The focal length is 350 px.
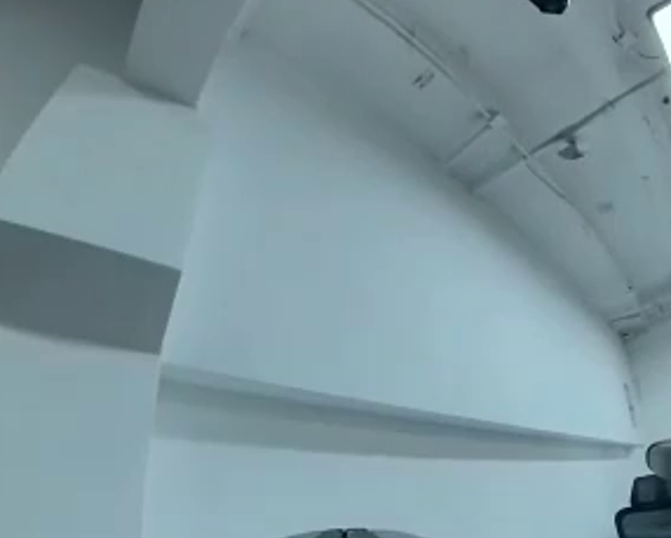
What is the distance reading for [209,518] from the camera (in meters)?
0.770

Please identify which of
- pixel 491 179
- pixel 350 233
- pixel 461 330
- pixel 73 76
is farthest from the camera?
pixel 491 179

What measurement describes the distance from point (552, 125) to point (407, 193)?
1.327 m

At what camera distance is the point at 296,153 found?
156.5 centimetres

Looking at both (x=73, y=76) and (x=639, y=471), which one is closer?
(x=73, y=76)

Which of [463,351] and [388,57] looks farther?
[388,57]

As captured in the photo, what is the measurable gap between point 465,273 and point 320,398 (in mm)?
1241

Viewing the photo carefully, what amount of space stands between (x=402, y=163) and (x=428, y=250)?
0.628 meters

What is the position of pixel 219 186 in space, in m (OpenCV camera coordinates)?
(-0.390, -0.288, 1.207)

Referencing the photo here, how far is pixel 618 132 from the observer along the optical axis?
229.6 cm

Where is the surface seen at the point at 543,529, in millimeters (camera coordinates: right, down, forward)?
(1271, 1487, 1548)

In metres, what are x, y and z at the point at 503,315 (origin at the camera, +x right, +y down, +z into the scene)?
(1.008, 0.250, 2.006)

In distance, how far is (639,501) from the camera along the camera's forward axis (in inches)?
48.29

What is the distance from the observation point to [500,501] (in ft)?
4.733

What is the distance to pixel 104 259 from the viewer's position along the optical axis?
0.667 meters

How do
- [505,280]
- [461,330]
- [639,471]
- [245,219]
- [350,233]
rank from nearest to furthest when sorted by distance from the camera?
[245,219]
[350,233]
[461,330]
[505,280]
[639,471]

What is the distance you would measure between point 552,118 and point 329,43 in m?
1.554

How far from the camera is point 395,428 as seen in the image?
1.292 m

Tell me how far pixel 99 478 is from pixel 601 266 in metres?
4.229

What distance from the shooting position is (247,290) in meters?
1.059

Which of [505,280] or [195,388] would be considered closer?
[195,388]

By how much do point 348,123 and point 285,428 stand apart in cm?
163.8

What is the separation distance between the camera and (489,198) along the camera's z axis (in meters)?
2.732
